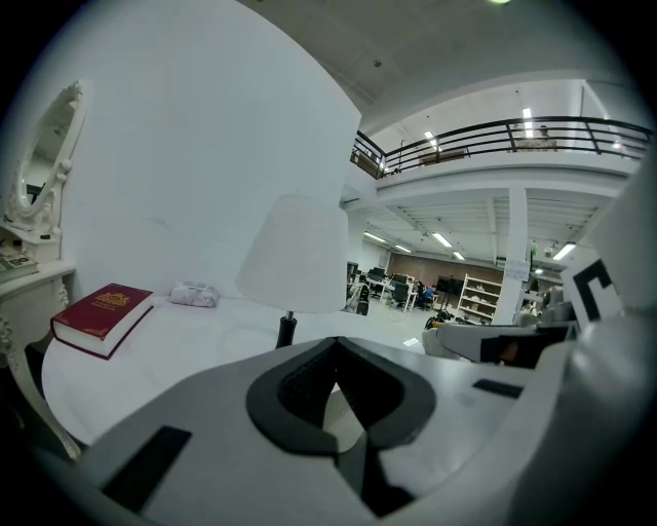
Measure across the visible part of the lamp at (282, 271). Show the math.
True size ≈ 18.8 cm
Edge pixels: (247, 297), (346, 227)
Size in the image = √((346 − 247)² + (297 − 227)²) = 121 px
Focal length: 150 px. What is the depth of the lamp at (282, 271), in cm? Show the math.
Depth = focal length × true size ÷ size in the image = 150 × 18.8 ÷ 121 = 23.3 cm
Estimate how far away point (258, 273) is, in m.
0.21
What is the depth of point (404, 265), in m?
5.31
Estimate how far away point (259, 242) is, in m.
0.23
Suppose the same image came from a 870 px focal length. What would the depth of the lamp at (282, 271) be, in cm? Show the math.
Depth = focal length × true size ÷ size in the image = 870 × 18.8 ÷ 121 = 135.2 cm
